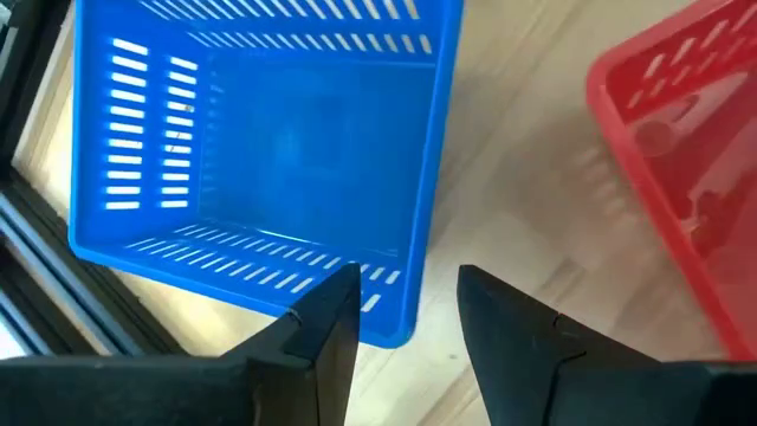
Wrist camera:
the blue basket located at (x=261, y=104) horizontal offset from tool tip (inches): 2.8 to the left
the red basket located at (x=692, y=83) horizontal offset from tool tip (inches): 3.9 to the right
forward gap from the gripper tips along the approach axis to the red basket located at (x=692, y=83) (inches): 1.7
gripper-frame vertical shift to the blue basket located at (x=261, y=104) (inches): 1.7 up
